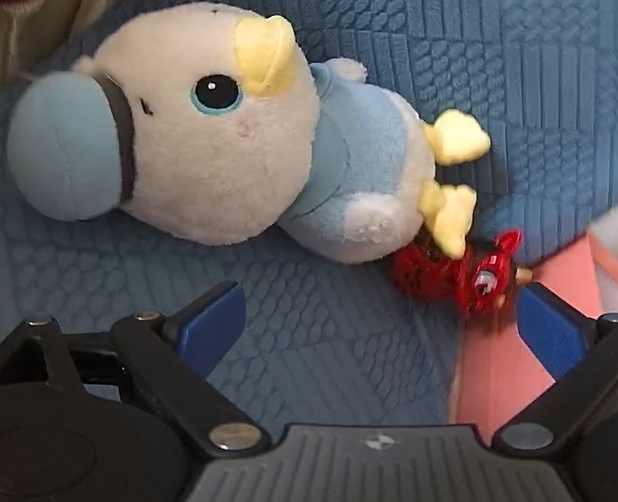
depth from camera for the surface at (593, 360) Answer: about 78 mm
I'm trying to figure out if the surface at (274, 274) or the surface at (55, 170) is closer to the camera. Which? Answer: the surface at (55, 170)
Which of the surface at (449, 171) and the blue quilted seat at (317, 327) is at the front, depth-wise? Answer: the blue quilted seat at (317, 327)
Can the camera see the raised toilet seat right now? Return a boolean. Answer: false
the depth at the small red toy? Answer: about 335 mm
